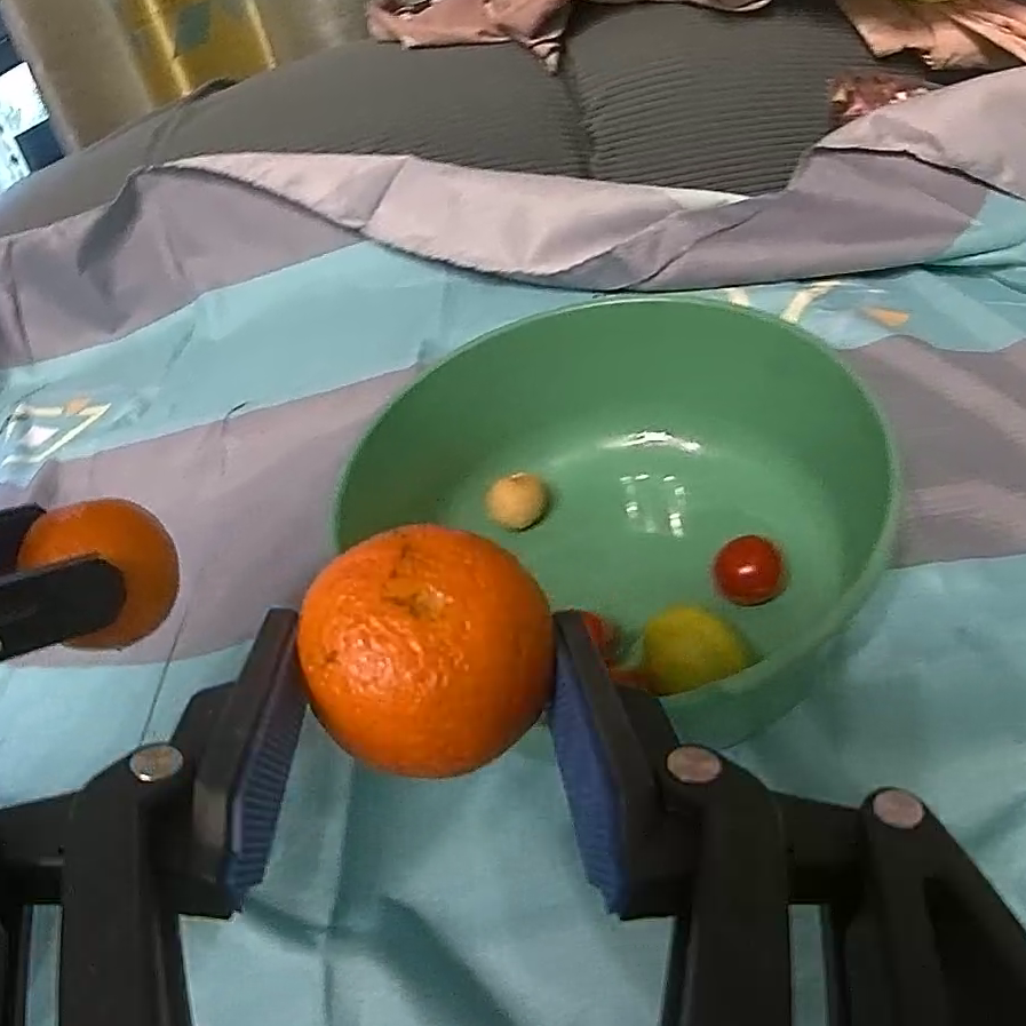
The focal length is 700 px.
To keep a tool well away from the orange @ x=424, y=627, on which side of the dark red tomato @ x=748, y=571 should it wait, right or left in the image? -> right
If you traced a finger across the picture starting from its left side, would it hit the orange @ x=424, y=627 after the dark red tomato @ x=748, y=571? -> no
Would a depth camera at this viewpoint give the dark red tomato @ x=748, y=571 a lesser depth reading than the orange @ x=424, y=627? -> no
